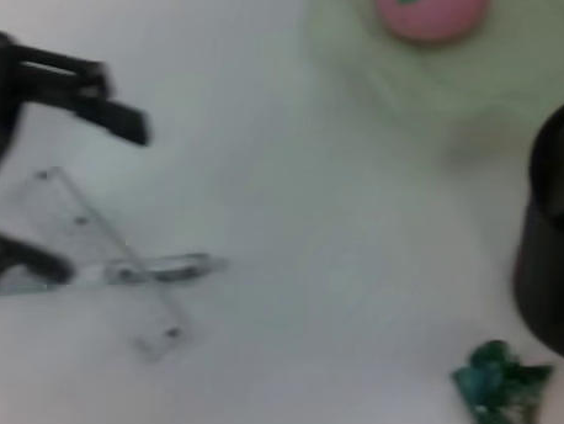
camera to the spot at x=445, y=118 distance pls 15.0 inches
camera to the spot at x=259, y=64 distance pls 18.6 inches
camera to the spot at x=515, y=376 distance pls 12.7 inches
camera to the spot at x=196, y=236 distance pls 16.3 inches
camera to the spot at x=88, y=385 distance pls 15.0 inches
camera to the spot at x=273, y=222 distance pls 16.1 inches
